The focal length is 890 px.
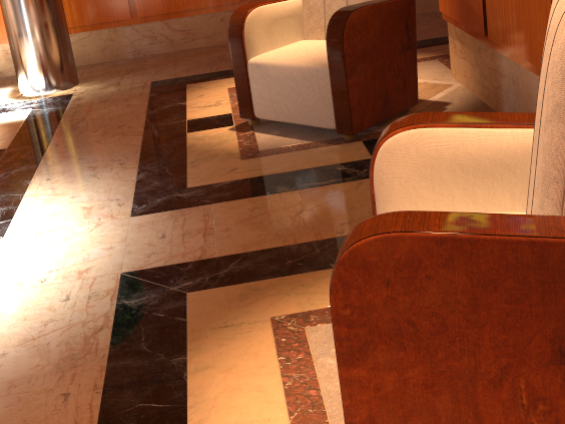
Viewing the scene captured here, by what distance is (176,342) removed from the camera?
260 centimetres

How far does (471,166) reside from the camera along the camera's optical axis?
2223 millimetres

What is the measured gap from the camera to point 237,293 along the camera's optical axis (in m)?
2.83

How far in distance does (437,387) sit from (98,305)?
141cm

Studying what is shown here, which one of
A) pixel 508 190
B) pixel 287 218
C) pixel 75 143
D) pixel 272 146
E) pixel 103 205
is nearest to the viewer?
pixel 508 190

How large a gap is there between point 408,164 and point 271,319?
2.23 feet

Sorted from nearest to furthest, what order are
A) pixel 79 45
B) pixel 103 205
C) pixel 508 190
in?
pixel 508 190 → pixel 103 205 → pixel 79 45

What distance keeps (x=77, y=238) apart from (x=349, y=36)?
144 cm

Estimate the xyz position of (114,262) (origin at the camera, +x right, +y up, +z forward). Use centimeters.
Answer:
(-59, -17, 317)

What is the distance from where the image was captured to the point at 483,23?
13.1ft

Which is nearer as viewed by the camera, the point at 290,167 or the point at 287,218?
the point at 287,218

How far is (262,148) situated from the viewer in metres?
4.11

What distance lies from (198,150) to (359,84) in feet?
2.74

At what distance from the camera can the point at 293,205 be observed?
3428 mm

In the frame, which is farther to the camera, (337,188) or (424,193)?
(337,188)

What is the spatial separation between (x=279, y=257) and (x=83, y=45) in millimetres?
3895

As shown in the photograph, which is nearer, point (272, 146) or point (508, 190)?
point (508, 190)

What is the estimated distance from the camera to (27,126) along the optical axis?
16.5 ft

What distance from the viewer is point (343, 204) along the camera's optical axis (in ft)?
11.1

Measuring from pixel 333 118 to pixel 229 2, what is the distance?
2.63 meters

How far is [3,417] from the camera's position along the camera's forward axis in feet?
7.78

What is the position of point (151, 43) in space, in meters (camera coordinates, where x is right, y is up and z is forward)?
(-0.96, 1.23, 6.43)

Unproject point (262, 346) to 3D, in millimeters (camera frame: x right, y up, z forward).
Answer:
(-55, -370, 2523)
